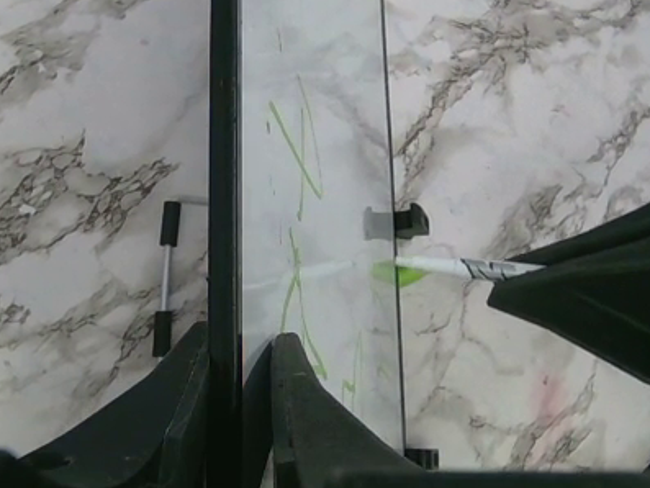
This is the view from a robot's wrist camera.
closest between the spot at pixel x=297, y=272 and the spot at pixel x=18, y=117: The spot at pixel x=297, y=272
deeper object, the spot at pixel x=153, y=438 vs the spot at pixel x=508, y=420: The spot at pixel x=508, y=420
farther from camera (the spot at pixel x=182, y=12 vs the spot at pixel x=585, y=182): The spot at pixel x=585, y=182
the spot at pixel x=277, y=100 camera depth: 17 cm
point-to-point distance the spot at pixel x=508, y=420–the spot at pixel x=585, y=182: 21 cm
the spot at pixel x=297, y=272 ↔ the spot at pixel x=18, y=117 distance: 26 cm
